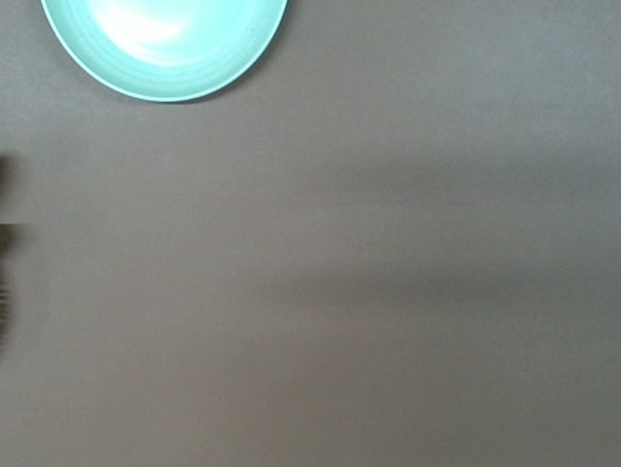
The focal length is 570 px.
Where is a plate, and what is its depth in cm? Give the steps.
Position in the image: (165, 13)
Endpoints: (47, 16), (281, 16)
Apparent size = 281 − 47 = 234 px
True size ≈ 18.4 cm
Distance = focal length × true size / apparent size = 570 × 18.4 / 234 = 44.8 cm
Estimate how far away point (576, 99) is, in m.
0.480
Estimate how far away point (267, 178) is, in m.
0.505
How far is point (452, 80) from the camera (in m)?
0.477
